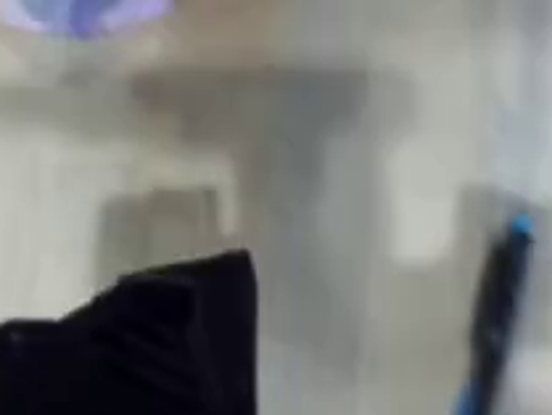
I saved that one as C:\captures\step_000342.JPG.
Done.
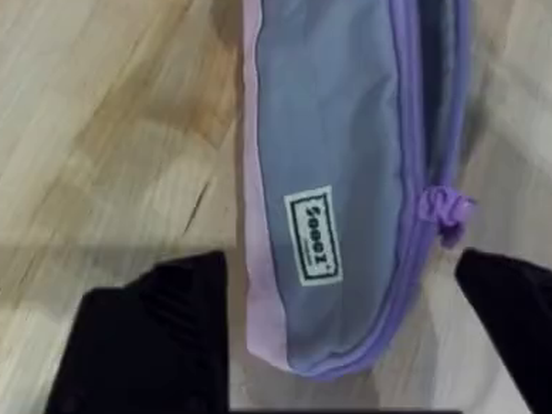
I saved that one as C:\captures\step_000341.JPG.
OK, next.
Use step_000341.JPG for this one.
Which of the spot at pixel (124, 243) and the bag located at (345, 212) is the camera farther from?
the spot at pixel (124, 243)
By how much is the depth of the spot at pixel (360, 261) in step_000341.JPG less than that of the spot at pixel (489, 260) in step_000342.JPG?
0.211m
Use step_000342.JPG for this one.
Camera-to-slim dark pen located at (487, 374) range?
0.405m
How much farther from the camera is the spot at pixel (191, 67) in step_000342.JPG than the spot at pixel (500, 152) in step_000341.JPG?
0.075m
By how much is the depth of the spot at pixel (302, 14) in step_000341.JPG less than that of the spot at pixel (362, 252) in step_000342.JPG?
0.172m
